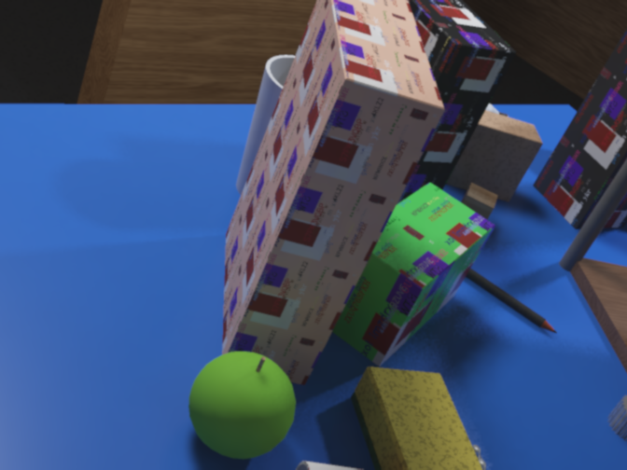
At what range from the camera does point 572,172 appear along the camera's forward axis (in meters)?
0.94

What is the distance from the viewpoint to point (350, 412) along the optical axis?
62.1 cm

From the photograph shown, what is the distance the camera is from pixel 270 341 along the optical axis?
0.60 metres

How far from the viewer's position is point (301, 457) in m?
0.57

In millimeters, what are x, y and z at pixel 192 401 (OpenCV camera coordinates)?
(-68, 94, 537)

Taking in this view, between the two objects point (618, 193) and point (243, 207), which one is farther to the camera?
point (618, 193)

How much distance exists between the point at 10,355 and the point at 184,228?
0.19 meters

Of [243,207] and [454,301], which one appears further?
[454,301]

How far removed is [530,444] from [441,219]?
171 millimetres

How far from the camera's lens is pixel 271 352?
605 mm

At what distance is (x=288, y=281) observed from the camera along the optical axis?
0.57 meters

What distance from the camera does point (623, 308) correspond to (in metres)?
0.82

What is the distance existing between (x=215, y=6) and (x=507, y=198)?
1384mm

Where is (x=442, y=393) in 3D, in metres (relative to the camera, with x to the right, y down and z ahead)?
(0.084, 0.102, 0.620)

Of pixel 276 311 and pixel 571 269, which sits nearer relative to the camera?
pixel 276 311

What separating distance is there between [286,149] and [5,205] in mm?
213

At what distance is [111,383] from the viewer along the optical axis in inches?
22.28
